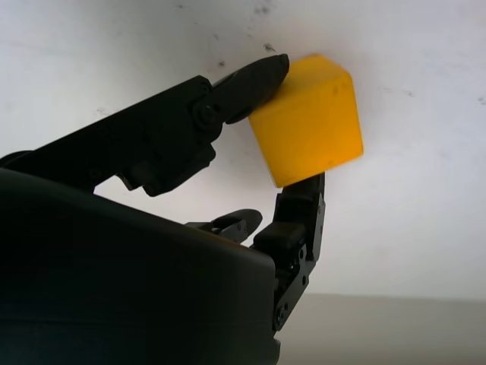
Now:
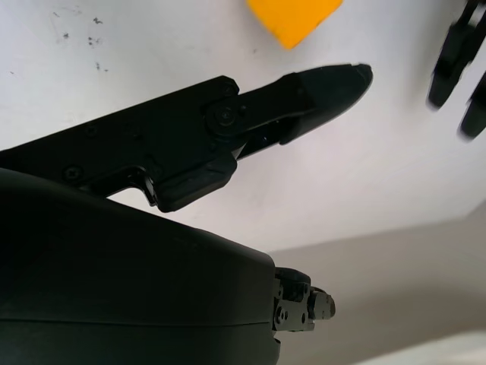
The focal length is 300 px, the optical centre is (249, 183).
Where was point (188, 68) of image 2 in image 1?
[368, 113]
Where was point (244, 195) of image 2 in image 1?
[367, 246]
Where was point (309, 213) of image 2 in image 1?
[435, 272]
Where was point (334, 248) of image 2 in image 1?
[448, 308]
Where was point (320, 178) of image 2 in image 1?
[473, 245]
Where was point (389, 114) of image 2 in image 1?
out of view
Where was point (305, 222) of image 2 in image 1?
[425, 279]
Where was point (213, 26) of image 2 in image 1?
[434, 64]
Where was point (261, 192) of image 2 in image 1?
[389, 246]
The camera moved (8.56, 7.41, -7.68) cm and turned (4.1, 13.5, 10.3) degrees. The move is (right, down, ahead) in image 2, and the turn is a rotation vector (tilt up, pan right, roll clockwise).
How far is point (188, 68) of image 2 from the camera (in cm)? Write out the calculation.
Match in image 1: (368, 113)
Lens distortion: small
With the camera's turn undone = (368, 113) rotated by (-4.1, -13.5, -10.3) degrees = (280, 126)
Shift in x = 280 - 188 = 92 px
Pixels from centre = 280 - 249 = 31 px
Depth = (focal length * move right - pixels from centre * move ahead) / shift = (300 * 8.56 - 31 * (-7.68)) / 92 = (2568 - (-238.08)) / 92 = 2806.08 / 92 = 30.5 cm
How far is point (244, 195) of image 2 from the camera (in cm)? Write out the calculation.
Match in image 1: (367, 246)
Lens distortion: small
With the camera's turn undone = (367, 246) rotated by (-4.1, -13.5, -10.3) degrees = (303, 249)
Shift in x = 303 - 244 = 59 px
Pixels from centre = 303 - 249 = 54 px
Depth = (focal length * move right - pixels from centre * move ahead) / shift = (300 * 8.56 - 54 * (-7.68)) / 59 = (2568 - (-414.72)) / 59 = 2982.72 / 59 = 50.6 cm
